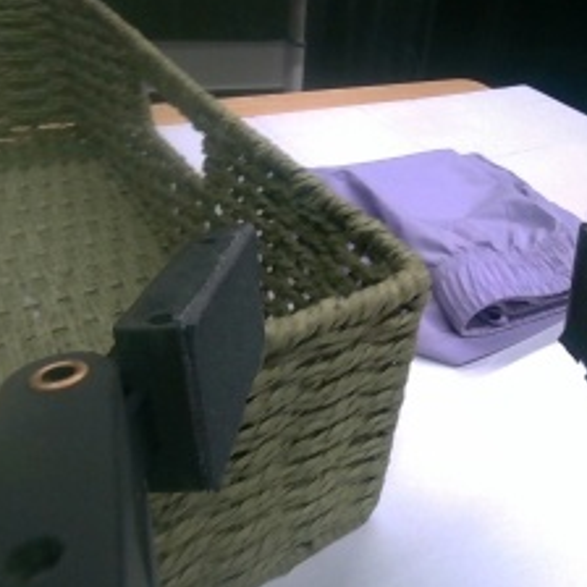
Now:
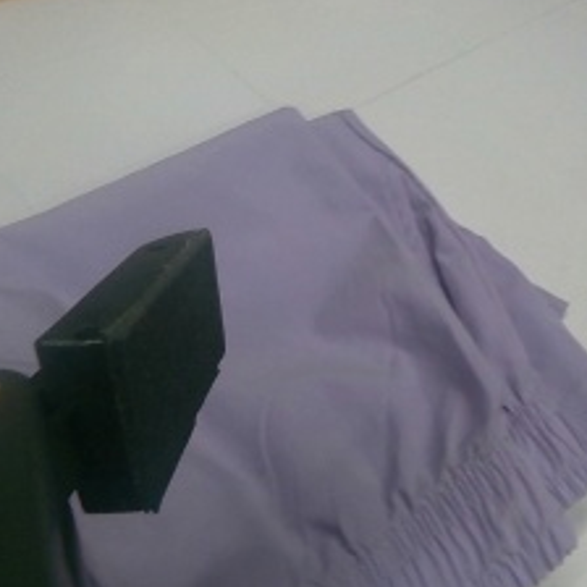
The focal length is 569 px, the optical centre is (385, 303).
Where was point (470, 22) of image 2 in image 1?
[543, 137]
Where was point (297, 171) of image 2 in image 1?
[454, 167]
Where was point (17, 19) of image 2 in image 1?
[307, 116]
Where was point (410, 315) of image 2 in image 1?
[516, 205]
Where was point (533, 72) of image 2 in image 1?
[582, 159]
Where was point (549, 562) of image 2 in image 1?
out of view
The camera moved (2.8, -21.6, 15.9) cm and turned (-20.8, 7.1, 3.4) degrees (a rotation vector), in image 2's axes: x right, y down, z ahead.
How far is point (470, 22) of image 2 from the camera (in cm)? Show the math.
Match in image 1: (543, 137)
Lens distortion: small
With the camera's turn undone = (543, 137) rotated by (20.8, -7.1, -3.4) degrees = (474, -127)
Shift in y = -127 - 22 = -149 px
Pixels from centre = -127 - 303 = -430 px
Depth = (focal length · move down - pixels from centre · move ahead) / shift = (569 · (-21.6) - (-430) · 15.9) / (-149) = (-12290.4 - (-6837)) / (-149) = -5453.4 / (-149) = 36.6 cm
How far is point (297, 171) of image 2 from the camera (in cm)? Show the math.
Match in image 1: (454, 167)
Lens distortion: small
With the camera's turn undone = (454, 167) rotated by (20.8, -7.1, -3.4) degrees = (372, -85)
Shift in y = -85 - 171 = -256 px
Pixels from centre = -85 - 303 = -388 px
Depth = (focal length · move down - pixels from centre · move ahead) / shift = (569 · (-21.6) - (-388) · 15.9) / (-256) = (-12290.4 - (-6169.2)) / (-256) = -6121.2 / (-256) = 23.9 cm
